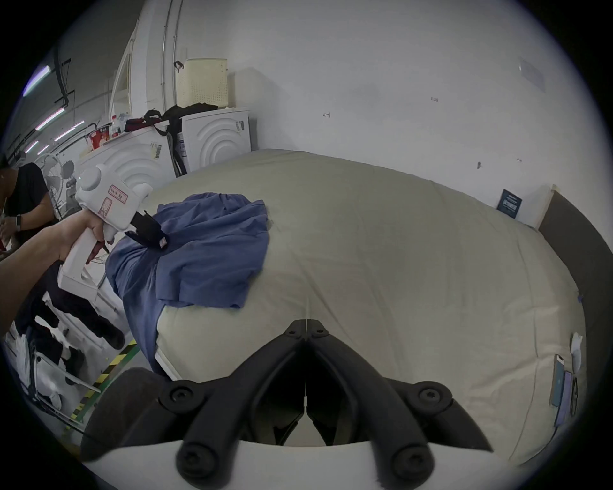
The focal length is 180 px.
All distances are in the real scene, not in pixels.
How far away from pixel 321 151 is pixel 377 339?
1.201 metres

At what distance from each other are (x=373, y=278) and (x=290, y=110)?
4.222 feet

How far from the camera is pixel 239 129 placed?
3.571ft

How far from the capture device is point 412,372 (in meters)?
0.166

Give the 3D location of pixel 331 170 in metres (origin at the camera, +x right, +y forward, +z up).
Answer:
(0.109, 0.744, 0.328)

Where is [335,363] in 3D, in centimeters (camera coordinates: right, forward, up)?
(1.2, 6.6, -5.0)

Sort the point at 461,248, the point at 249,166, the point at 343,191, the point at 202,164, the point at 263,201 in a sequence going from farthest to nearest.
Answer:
the point at 202,164
the point at 249,166
the point at 343,191
the point at 263,201
the point at 461,248

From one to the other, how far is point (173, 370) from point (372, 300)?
30.9 centimetres

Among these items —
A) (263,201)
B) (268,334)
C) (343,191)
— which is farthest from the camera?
(343,191)

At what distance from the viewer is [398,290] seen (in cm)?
27.0

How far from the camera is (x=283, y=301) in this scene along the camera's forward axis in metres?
0.256

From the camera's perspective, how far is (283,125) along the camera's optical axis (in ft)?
3.775

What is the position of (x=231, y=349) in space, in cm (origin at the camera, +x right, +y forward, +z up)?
(-9.6, 19.4, -13.3)

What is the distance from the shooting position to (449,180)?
790 mm

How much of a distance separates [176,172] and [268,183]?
2.437 ft

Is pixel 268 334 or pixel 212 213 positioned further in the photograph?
pixel 212 213

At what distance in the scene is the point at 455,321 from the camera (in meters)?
0.212

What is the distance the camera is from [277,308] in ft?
0.811

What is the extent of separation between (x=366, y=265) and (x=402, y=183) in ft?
1.816

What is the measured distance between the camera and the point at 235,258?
30.7 centimetres

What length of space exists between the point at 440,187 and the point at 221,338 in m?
1.016

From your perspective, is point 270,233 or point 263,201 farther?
point 263,201

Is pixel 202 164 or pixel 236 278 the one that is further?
pixel 202 164
